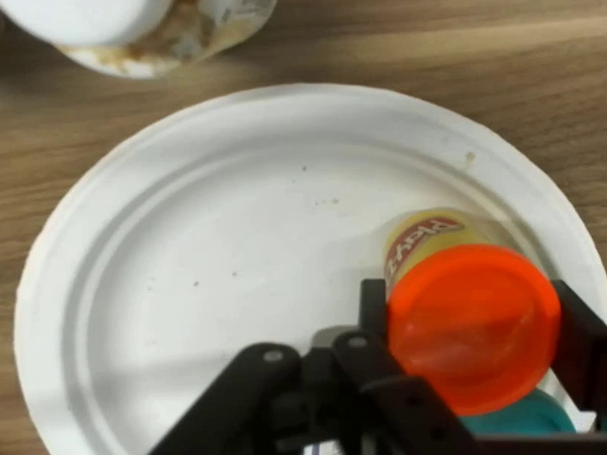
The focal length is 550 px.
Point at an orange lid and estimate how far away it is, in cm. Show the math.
Pixel: (473, 310)
Opposite edges: (412, 268), (540, 378)
Span in the image = √((540 − 412)² + (378 − 268)²) = 169 px
True span ≈ 4.8 cm
Depth = focal length × true span ÷ span in the image = 550 × 4.8 ÷ 169 = 15.6 cm
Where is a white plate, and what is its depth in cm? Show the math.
Pixel: (208, 246)
Opposite edges: (16, 349), (536, 167)
Span in the image = √((536 − 16)² + (349 − 167)²) = 551 px
True span ≈ 18.7 cm
Depth = focal length × true span ÷ span in the image = 550 × 18.7 ÷ 551 = 18.7 cm
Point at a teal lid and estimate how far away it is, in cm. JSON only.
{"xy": [532, 415], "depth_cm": 16.9}
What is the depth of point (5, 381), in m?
0.225
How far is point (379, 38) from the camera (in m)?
0.176
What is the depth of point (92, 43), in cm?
8.5
